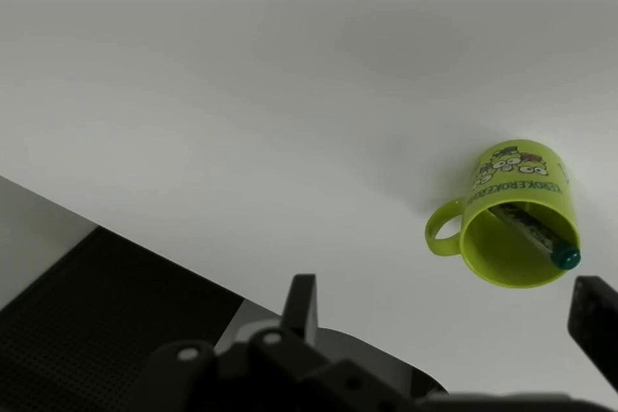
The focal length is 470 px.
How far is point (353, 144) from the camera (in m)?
0.442
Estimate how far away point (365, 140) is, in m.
0.436
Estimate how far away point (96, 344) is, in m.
0.851
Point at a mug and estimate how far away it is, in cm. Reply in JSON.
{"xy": [517, 171], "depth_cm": 35.8}
